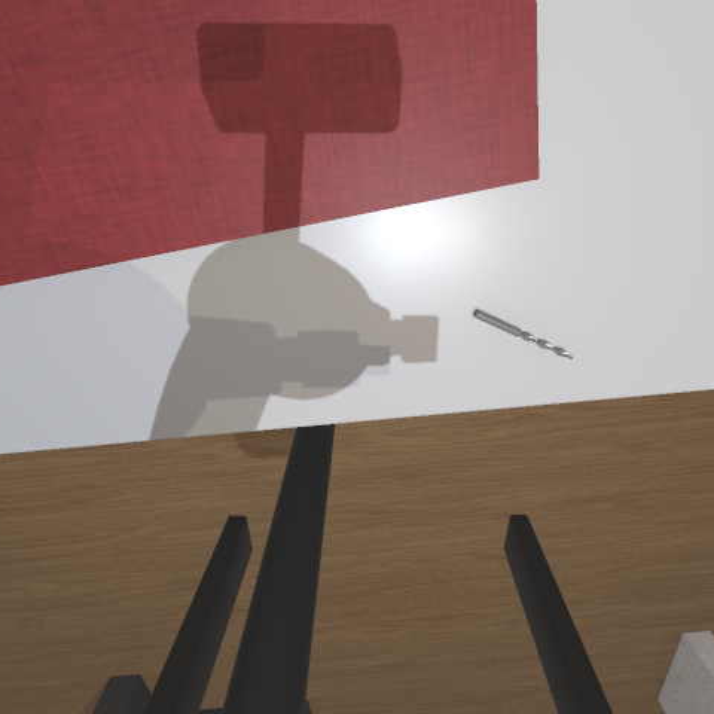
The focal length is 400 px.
Question: in gripper frame, up/down to the spot at <658, 293>, in centimetres?
Answer: up: 3.7

Question: What would it take, sideways and vertically, for the arm to point at the drill bit, in centimetres?
Answer: right: 7.5 and up: 1.8

Question: How much should the hand move in the plane normal to the approach direction to point right at the spot at <658, 354>, in centimetres?
Answer: right: 15.8 and up: 0.2

Question: The spot at <79, 258> sideways from the fingers: how far, in centimetres?
Answer: left: 14.1

Question: How far away along the pointing direction is the drill bit from the gripper fingertips, in centimetres?
Answer: 11.2

Question: How far forward, along the gripper's axis, is the spot at <79, 258> from the tips of the jaws, in centimetres?
Answer: 10.7

Question: How far laterally do the gripper fingers have to travel to be aligned with the spot at <658, 293>, in centimetres?
Answer: right: 14.7

